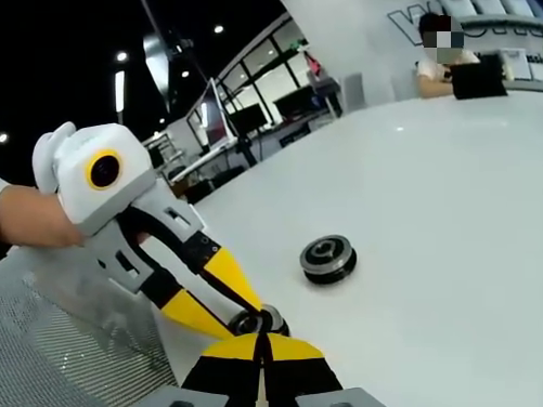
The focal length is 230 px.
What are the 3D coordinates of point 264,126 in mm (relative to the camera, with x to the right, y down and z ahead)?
(-74, -956, 2715)

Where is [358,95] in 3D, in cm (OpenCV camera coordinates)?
(75.4, -94.4, 173.6)

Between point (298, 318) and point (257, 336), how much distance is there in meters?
0.06

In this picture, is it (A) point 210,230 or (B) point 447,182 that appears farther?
(A) point 210,230

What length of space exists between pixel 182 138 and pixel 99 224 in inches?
189.56

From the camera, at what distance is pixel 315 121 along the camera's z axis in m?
2.20

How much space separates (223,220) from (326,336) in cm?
31.9

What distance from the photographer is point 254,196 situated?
0.46 metres

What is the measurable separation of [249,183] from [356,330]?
1.644ft

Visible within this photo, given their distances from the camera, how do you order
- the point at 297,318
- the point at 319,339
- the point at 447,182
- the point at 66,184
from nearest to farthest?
1. the point at 66,184
2. the point at 319,339
3. the point at 297,318
4. the point at 447,182

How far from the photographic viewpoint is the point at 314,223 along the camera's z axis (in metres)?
0.26

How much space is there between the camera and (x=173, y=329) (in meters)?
0.18

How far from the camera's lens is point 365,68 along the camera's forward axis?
6.472 feet

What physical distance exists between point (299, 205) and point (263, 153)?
1895mm

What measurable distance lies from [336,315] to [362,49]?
2594 millimetres

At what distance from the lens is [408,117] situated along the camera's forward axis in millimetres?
551

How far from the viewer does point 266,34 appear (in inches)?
109.84

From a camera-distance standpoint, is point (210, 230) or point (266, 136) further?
point (266, 136)

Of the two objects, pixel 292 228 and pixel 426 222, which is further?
pixel 292 228

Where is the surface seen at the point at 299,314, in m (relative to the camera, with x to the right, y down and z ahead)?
(0.020, 0.077, 0.146)

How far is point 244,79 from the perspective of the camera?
376.1cm

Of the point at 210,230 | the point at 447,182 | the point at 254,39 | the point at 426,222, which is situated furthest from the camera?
the point at 254,39

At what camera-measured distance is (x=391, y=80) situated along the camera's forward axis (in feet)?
6.24
